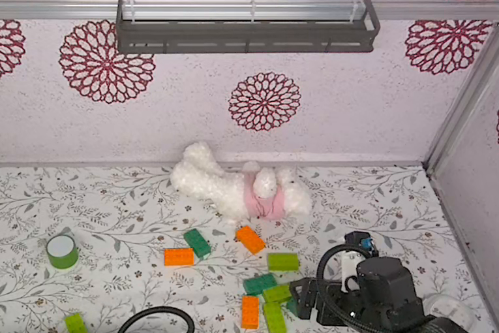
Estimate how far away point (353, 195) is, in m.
1.184
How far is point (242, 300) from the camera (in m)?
0.983
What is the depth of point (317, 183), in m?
1.207
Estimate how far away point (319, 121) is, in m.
1.186
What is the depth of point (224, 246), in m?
1.084
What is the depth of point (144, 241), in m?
1.088
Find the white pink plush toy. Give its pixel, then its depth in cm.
(250, 192), 104.7 cm
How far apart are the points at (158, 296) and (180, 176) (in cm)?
26.0
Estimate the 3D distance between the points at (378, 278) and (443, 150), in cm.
75.3
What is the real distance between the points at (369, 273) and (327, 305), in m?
0.123
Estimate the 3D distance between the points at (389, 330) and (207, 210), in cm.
59.8
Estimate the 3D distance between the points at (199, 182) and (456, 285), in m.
0.583
